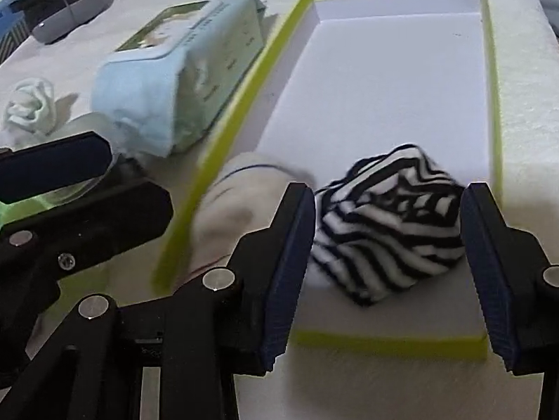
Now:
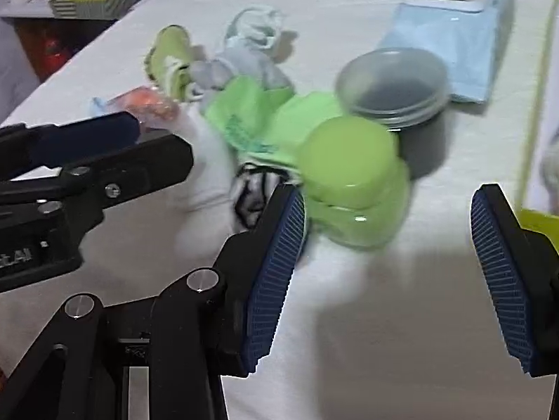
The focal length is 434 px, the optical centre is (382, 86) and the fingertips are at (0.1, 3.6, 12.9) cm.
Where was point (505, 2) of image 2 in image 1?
[214, 31]
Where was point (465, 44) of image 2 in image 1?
[151, 96]
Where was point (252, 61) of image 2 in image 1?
[10, 141]
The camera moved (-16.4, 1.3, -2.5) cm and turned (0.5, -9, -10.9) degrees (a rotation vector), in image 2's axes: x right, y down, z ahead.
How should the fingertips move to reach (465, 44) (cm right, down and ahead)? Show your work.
Match in image 1: (151, 96)
Lens distortion: too large to triangulate
Depth ≈ 29.6 cm
Right of the camera = (x - centre x) × depth / focal length = (465 - 382) × 29.6 / 434 = 5.7 cm
Down from the camera = (y - centre y) × depth / focal length = (44 - 86) × 29.6 / 434 = -2.9 cm
Offset = (right, down, depth) - fingertips = (5.7, -2.9, 29.6) - (0.1, 3.6, 12.9) = (5.6, -6.5, 16.7) cm
If I closed now, would that point be between the fingertips? no
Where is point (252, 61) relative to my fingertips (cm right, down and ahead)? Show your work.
Match in image 1: (10, 141)
Lens distortion: too large to triangulate
Depth ≈ 31.7 cm
Right of the camera ≈ -9.8 cm
Down from the camera ≈ -1.9 cm
Offset = (right, down, depth) - fingertips = (-9.8, -1.9, 31.7) - (0.1, 3.6, 12.9) = (-9.9, -5.5, 18.8) cm
If I closed now, would that point be between the fingertips? no
